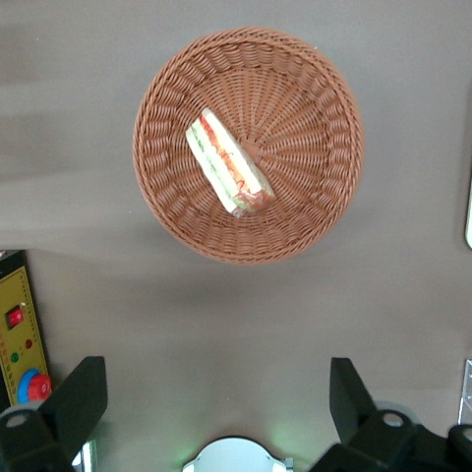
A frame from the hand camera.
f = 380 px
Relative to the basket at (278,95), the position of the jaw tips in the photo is lower.
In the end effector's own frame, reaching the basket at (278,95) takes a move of 5.3 centimeters right, 18.5 centimeters up and 37.7 centimeters forward.
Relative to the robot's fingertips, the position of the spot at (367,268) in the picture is higher.
